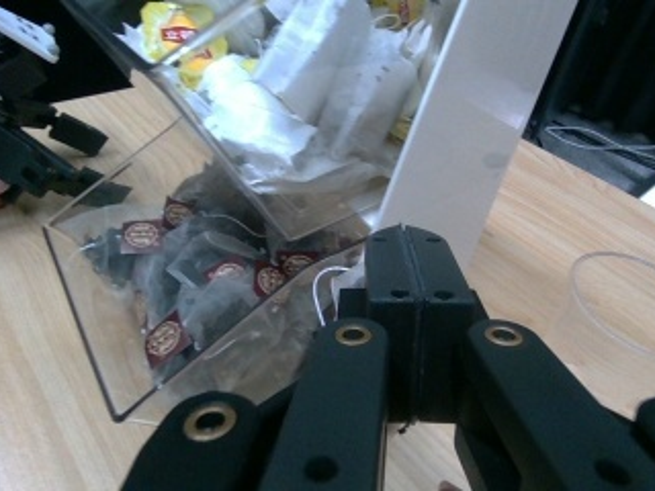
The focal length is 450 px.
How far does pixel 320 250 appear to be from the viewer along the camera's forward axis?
205 millimetres

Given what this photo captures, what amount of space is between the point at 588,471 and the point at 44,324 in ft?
1.030

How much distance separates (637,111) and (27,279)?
2.229 m

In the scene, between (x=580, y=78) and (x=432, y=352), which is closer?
(x=432, y=352)

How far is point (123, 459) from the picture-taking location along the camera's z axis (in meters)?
0.228

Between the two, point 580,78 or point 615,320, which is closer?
point 615,320

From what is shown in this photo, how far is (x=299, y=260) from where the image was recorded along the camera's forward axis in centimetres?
20.2

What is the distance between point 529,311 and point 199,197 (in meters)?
0.242

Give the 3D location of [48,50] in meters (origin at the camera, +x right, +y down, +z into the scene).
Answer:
(-0.181, -0.127, 0.300)

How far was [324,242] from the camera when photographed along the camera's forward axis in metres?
0.207

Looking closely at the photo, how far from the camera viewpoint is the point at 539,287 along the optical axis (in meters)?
0.339

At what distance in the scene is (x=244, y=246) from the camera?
209 mm

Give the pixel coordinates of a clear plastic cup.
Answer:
(643, 307)

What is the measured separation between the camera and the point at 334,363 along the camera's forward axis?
0.066 meters

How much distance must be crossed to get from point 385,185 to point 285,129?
5.1 centimetres

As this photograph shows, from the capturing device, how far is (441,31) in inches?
6.11

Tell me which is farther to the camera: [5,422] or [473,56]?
[5,422]

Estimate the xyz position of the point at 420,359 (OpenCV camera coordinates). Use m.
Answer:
(0.017, 0.021, 0.082)
